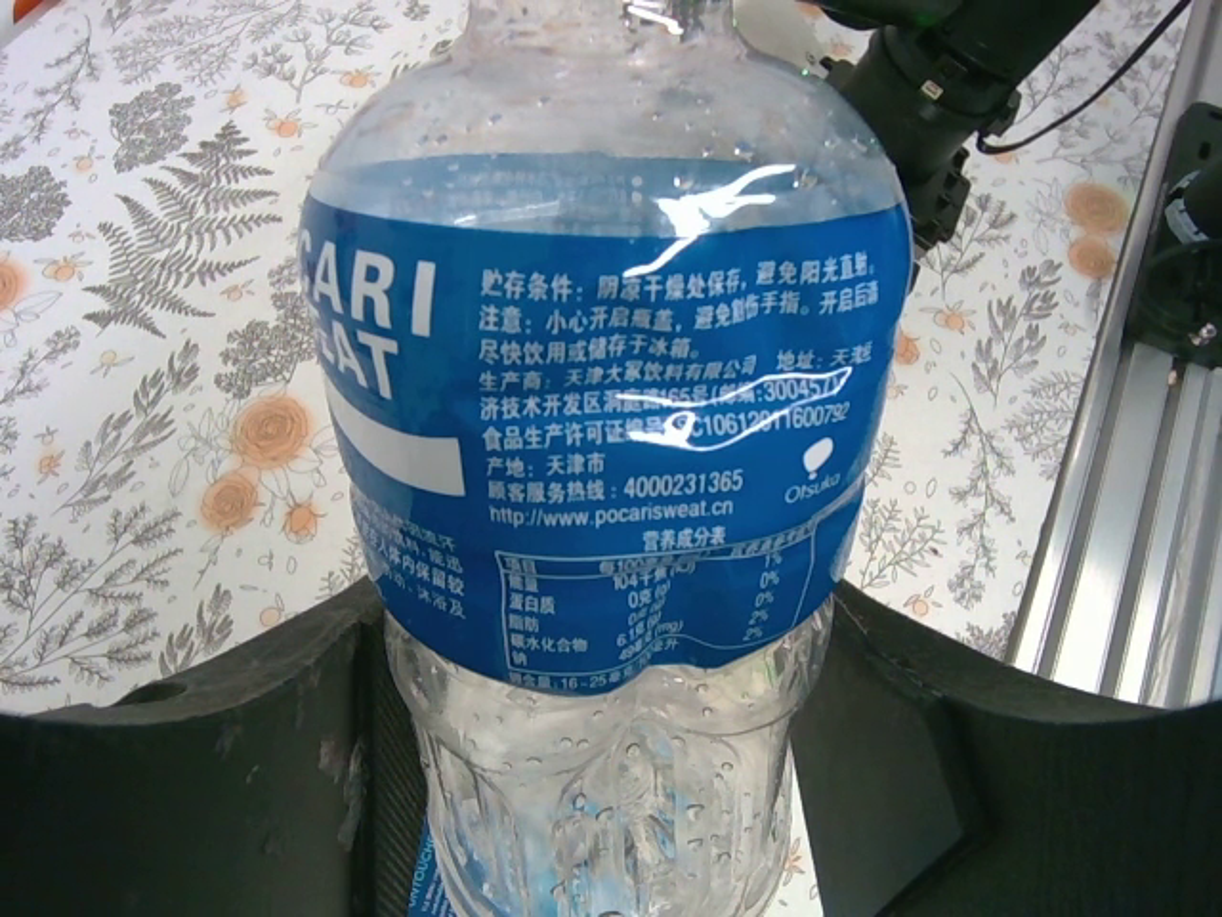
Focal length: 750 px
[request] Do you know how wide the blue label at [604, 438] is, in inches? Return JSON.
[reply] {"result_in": 2}
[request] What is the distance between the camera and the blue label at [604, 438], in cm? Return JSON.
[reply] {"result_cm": 6}
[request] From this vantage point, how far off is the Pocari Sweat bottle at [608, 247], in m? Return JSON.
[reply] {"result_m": 0.05}
